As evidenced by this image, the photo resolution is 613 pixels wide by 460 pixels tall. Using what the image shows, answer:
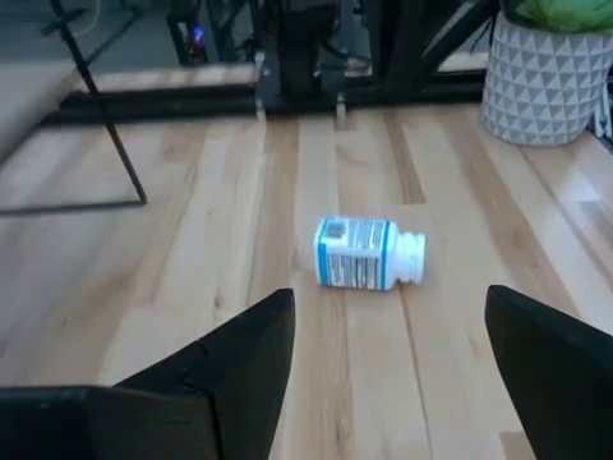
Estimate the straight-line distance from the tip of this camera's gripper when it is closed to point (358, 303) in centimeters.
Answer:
22.0

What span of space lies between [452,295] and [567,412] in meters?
0.260

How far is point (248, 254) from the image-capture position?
14.89 inches

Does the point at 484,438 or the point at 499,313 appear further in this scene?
the point at 484,438

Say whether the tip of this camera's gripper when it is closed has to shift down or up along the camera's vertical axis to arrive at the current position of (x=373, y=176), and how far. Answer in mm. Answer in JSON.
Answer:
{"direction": "up", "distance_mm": 78}

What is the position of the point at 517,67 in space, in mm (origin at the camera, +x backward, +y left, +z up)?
(-422, -227, 175)

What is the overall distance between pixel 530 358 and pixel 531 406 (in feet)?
0.033

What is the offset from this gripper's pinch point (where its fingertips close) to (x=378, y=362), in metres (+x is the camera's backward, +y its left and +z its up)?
(-0.175, -0.028, -0.072)

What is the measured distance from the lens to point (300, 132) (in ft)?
1.759

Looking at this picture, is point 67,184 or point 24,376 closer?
point 24,376

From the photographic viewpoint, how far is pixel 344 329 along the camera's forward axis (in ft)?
1.008

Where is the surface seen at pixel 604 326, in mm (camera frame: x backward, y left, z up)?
(-279, -219, -71)

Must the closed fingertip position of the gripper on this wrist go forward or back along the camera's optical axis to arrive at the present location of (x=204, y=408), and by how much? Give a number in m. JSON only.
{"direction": "back", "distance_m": 0.049}

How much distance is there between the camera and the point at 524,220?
0.372 meters

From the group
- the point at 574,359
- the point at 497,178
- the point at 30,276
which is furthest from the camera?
the point at 497,178

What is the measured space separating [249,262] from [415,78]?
36.1cm

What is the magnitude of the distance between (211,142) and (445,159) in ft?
0.944

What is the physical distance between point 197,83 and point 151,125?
0.114 metres

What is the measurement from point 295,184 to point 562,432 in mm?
396

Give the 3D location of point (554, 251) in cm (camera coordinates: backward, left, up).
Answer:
(-33.9, -21.7, -1.8)

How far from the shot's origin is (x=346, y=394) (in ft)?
0.883

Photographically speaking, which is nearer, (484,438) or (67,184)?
(484,438)

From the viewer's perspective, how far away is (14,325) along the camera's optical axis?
347 mm

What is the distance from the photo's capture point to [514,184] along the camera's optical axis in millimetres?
414

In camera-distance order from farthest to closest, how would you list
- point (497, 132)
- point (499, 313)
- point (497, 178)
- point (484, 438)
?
1. point (497, 132)
2. point (497, 178)
3. point (484, 438)
4. point (499, 313)

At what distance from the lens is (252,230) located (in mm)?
402

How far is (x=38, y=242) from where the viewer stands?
1.384 feet
